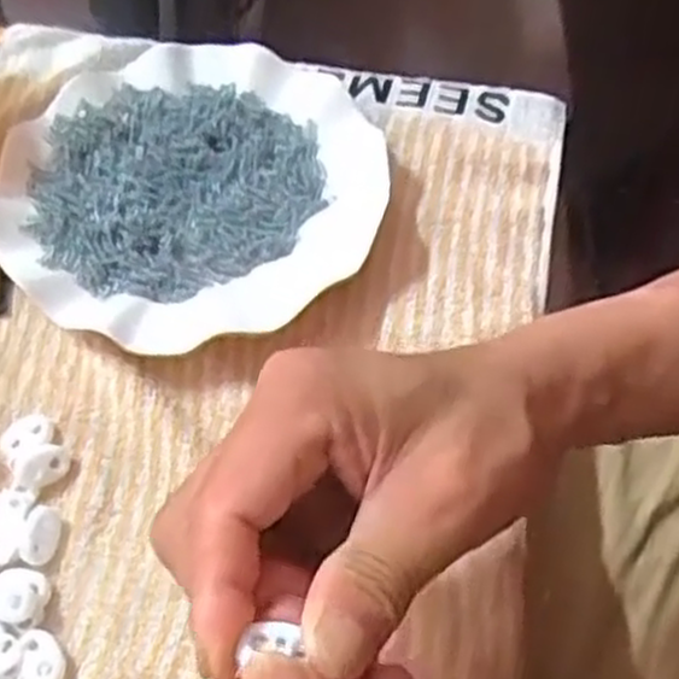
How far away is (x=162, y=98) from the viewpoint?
0.466m

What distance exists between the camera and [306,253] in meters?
0.417

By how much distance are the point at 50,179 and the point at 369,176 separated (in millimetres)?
154

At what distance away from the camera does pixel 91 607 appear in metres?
0.335

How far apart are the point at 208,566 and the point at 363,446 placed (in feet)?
0.170

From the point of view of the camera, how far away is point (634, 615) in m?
0.429

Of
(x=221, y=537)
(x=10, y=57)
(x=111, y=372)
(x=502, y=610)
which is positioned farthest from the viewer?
(x=10, y=57)

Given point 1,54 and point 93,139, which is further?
point 1,54

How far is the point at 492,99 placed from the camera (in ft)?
1.603

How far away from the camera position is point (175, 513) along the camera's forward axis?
0.822ft

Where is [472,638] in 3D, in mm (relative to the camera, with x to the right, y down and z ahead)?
(47, 107, 335)

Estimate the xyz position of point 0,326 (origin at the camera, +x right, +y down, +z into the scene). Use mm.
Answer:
(-153, -6, 403)

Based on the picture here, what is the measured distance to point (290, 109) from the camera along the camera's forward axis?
462 millimetres

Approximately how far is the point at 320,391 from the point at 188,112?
0.260 meters

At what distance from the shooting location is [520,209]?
1.630 feet

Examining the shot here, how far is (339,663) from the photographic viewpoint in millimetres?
221

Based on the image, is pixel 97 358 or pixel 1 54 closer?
pixel 97 358

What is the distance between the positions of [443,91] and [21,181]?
0.226 metres

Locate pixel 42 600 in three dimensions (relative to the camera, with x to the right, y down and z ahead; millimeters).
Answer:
(-109, 96, 329)

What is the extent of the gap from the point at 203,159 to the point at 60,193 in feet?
0.232

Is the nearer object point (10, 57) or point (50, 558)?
point (50, 558)

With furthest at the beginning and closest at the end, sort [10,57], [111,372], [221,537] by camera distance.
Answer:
[10,57] > [111,372] > [221,537]

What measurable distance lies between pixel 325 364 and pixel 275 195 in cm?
20.3
